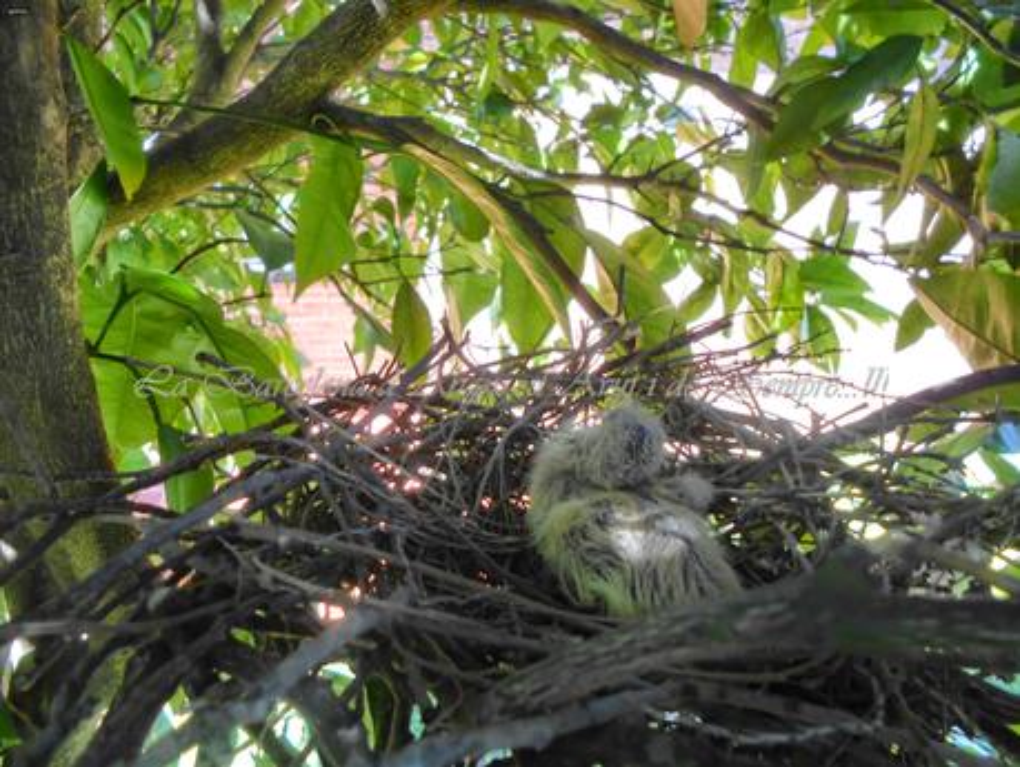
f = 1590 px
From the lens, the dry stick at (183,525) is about 55.1 centimeters away.
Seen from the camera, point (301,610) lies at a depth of 56.6 centimeters.
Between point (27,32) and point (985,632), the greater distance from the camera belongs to point (27,32).
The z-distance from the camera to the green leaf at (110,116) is 70.7 centimeters.
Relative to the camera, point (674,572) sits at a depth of 64.5 centimeters.
